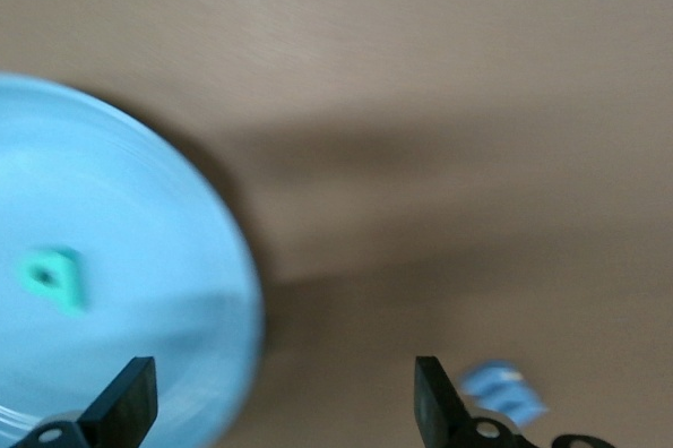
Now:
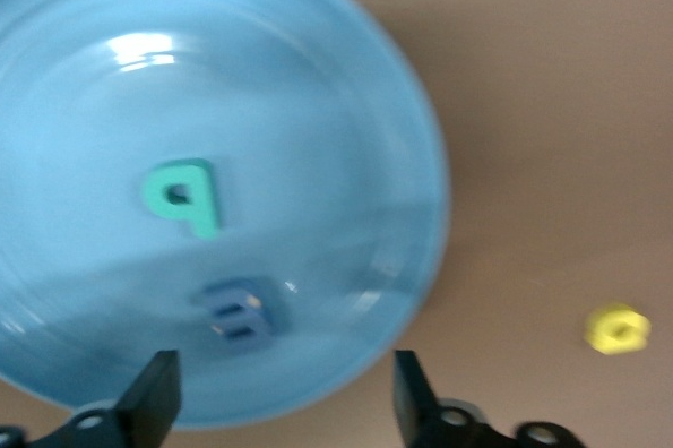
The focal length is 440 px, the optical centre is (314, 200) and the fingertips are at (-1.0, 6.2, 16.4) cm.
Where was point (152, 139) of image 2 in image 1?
[25, 229]
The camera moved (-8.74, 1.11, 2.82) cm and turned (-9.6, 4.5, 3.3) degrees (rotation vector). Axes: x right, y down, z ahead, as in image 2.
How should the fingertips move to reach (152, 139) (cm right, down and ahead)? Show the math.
Same point in image 1: (25, 229)
Lens distortion: small
Corrected for the turn = (25, 229) rotated by (9.6, -4.5, -3.3) degrees = (-27, 173)
Parallax in x = -27 - 152 = -179 px
Pixels from centre = -27 - 314 = -341 px
Depth = (focal length * move right - pixels from centre * move ahead) / parallax = (440 * (-8.74) - (-341) * 2.82) / (-179) = (-3845.6 - (-961.62)) / (-179) = -2883.98 / (-179) = 16.1 cm
Right of the camera = (x - centre x) * depth / focal length = (152 - 314) * 16.1 / 440 = -5.9 cm
Down from the camera = (y - centre y) * depth / focal length = (139 - 200) * 16.1 / 440 = -2.2 cm
Offset = (right, down, depth) - fingertips = (-5.9, -2.2, 16.1) - (-1.0, 6.2, 16.4) = (-4.9, -8.4, -0.3) cm
Between the fingers? no
